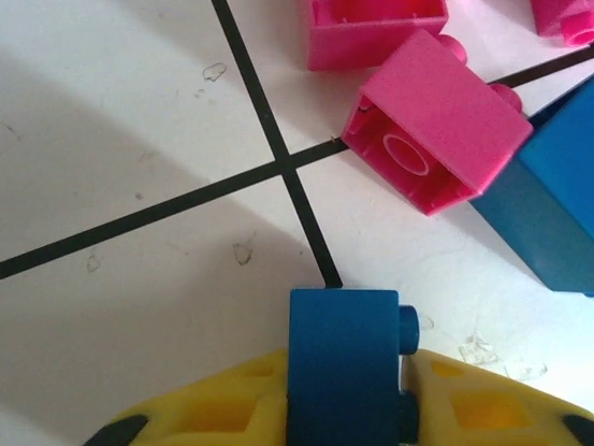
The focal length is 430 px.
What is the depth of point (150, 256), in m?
0.103
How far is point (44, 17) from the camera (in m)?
0.108
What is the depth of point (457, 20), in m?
0.122
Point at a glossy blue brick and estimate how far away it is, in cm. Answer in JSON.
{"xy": [344, 375], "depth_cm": 7.6}
